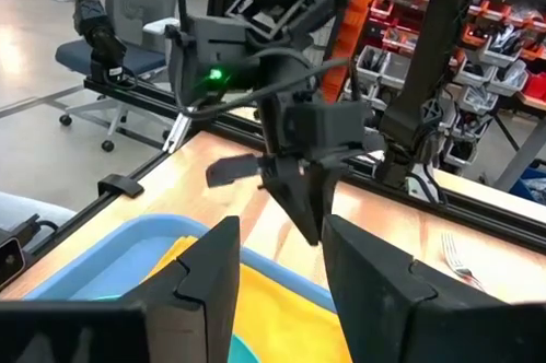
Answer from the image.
### Align with the yellow napkin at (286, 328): left or right?
right

### How far away along the pointing direction is the yellow napkin from the gripper fingertips in cm?
18.5

